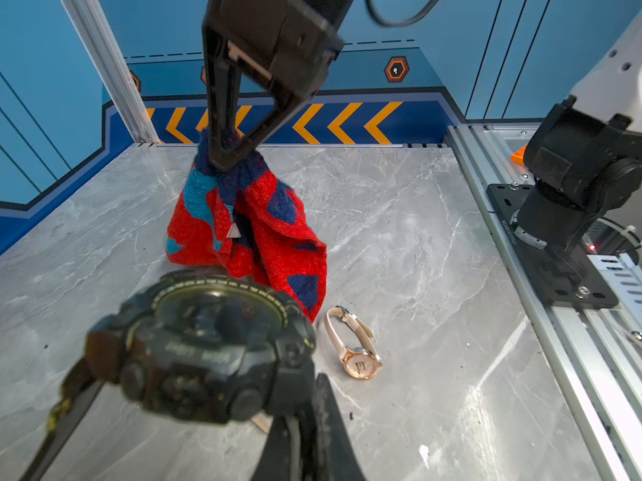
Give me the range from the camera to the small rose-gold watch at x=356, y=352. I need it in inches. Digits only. 9.7
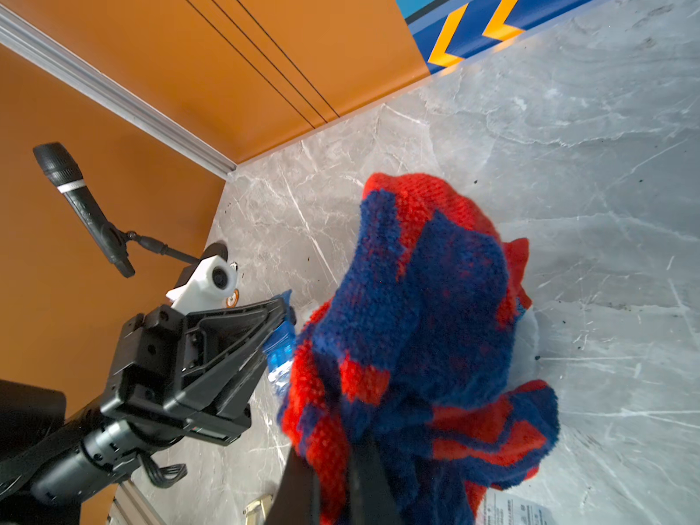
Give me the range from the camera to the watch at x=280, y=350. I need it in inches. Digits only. 8.0
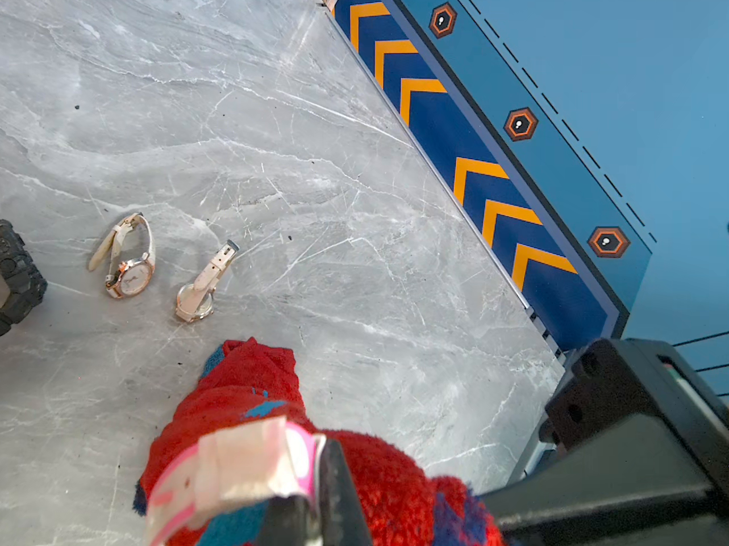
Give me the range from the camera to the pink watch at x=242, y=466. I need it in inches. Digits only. 3.0
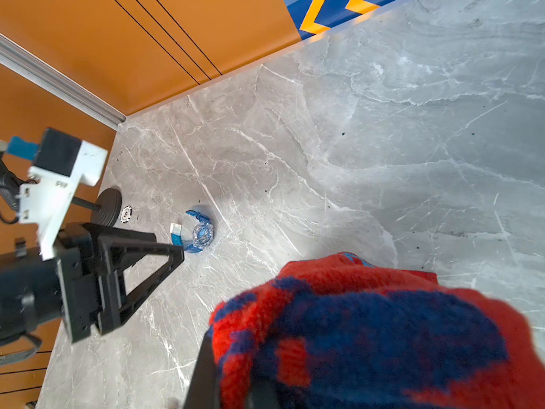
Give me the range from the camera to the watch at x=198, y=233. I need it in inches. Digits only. 16.8
